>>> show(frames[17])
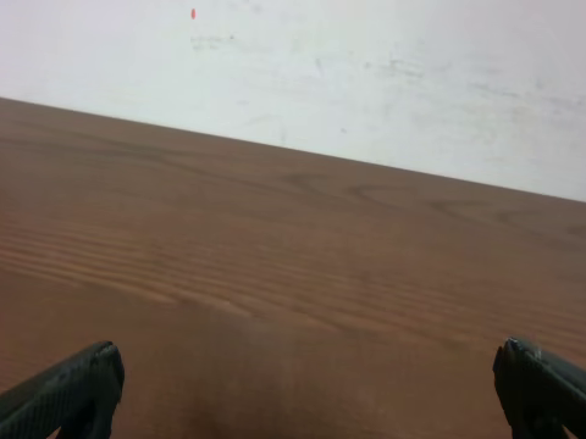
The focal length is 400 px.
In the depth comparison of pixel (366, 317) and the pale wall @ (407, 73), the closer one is pixel (366, 317).
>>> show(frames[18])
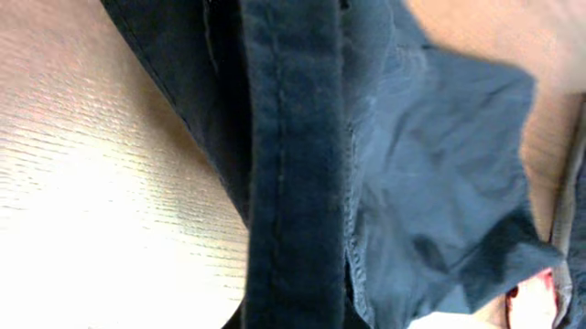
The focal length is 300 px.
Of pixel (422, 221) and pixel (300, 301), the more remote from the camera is pixel (422, 221).
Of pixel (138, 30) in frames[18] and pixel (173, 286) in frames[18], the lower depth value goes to pixel (138, 30) in frames[18].
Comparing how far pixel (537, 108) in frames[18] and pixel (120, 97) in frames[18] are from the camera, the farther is pixel (537, 108) in frames[18].
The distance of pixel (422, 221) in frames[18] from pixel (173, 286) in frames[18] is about 0.262 m.
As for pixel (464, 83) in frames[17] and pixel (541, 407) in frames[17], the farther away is pixel (464, 83) in frames[17].
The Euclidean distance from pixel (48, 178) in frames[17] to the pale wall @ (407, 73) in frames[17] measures 0.466 m.
